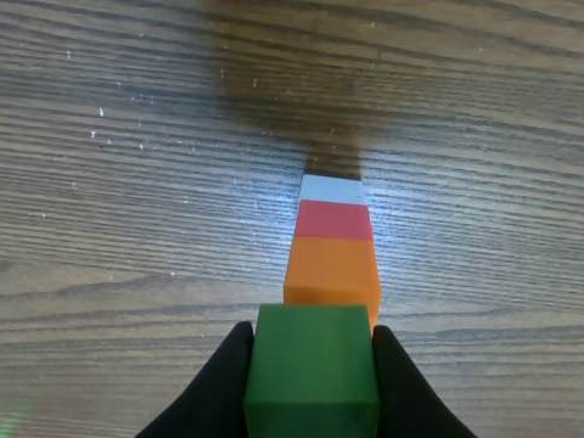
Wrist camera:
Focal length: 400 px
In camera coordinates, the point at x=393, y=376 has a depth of 2.9 in.
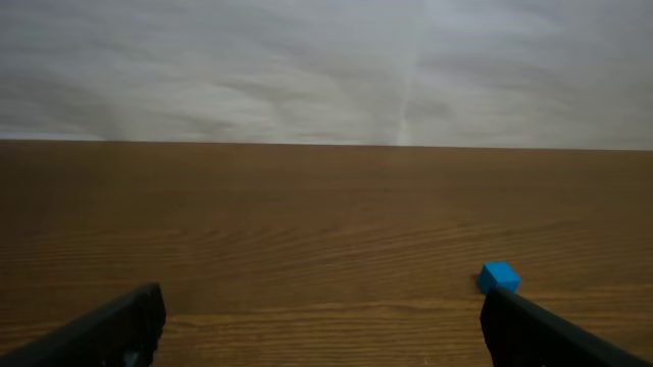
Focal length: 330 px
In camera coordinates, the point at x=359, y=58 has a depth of 22.7 in.
